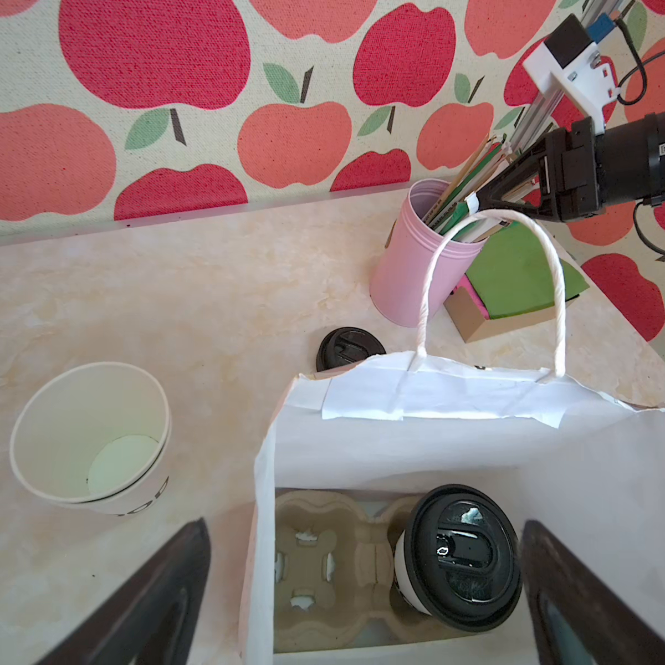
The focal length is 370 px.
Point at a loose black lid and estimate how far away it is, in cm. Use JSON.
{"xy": [348, 347], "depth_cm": 45.7}
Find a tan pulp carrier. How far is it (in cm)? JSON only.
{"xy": [323, 559], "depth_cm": 32.5}
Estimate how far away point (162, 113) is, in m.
0.419
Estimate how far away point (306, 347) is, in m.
0.473
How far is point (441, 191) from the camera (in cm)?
44.1
